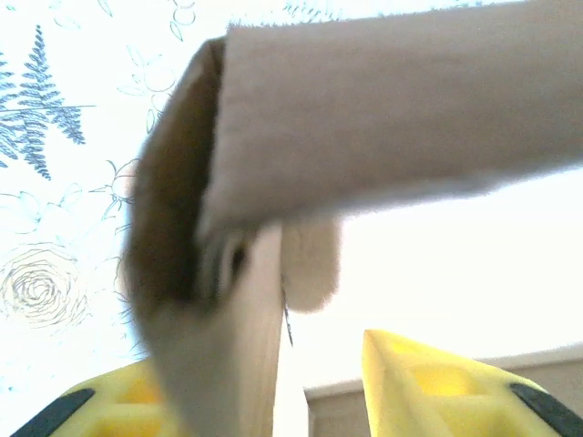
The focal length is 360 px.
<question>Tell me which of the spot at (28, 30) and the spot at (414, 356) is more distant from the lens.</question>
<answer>The spot at (28, 30)</answer>
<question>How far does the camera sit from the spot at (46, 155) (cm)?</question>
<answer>14.2 cm</answer>
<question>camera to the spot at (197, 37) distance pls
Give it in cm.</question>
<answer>15.2 cm</answer>
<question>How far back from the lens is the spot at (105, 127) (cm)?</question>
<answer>14.6 cm</answer>
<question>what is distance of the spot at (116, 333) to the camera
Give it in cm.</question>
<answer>14.7 cm</answer>
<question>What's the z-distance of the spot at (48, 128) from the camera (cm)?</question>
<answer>14.2 cm</answer>
